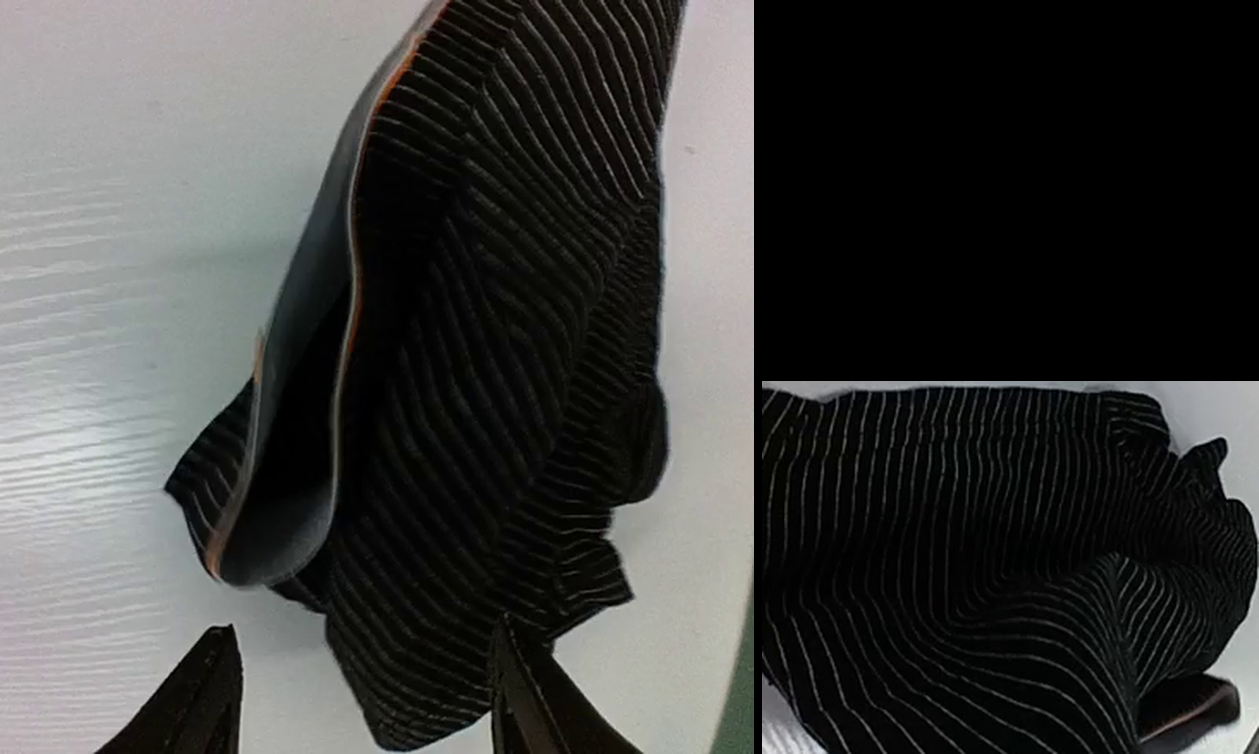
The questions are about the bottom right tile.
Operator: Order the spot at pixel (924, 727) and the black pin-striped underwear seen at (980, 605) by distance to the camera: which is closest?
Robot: The spot at pixel (924, 727).
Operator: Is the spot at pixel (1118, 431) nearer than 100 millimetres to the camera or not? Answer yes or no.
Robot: No.
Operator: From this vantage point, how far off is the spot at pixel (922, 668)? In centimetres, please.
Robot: Approximately 14.3 centimetres.
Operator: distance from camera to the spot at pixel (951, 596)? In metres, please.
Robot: Approximately 0.172 metres.
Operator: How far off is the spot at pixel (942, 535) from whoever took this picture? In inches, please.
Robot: Approximately 6.9 inches.
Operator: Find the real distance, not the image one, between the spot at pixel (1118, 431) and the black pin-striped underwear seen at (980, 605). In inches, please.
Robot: Approximately 4.3 inches.
